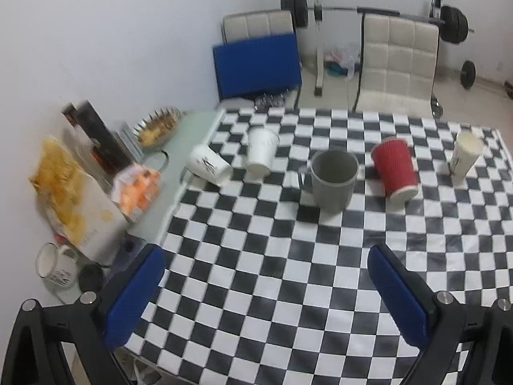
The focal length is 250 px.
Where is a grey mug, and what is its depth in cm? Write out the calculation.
Pixel: (331, 171)
Edge pixels: (314, 196), (355, 156)
Size in the image = sqrt((355 - 314)^2 + (196 - 156)^2) = 57 px
Actual size: about 10.1 cm
Distance from the camera = focal length * actual size / size in the image = 250 * 10.1 / 57 = 44.3 cm
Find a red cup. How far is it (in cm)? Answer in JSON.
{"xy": [391, 156], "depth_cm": 42.3}
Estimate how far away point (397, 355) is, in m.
0.27
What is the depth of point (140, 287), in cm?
8.6
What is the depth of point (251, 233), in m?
0.46
